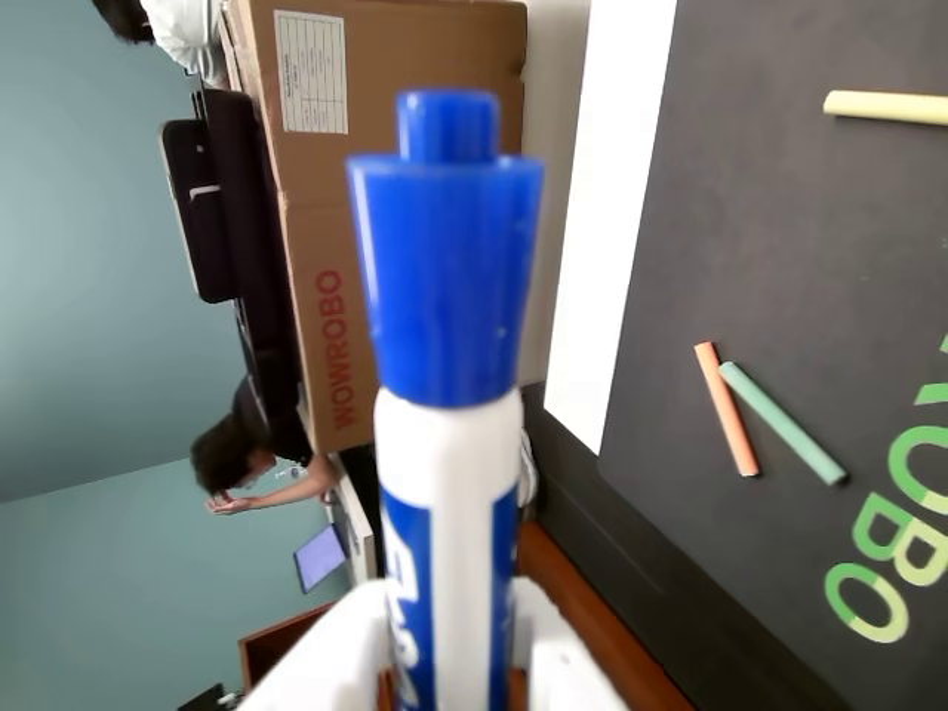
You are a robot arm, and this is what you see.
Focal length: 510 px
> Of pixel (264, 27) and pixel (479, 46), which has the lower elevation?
pixel (479, 46)
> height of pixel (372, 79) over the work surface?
0.120 metres
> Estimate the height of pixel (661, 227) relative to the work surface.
0.000 metres
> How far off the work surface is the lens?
0.260 metres
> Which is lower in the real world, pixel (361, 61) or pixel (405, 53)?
pixel (405, 53)
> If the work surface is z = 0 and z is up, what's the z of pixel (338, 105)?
0.147 metres
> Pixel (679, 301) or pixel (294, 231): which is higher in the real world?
pixel (294, 231)
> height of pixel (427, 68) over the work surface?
0.073 metres
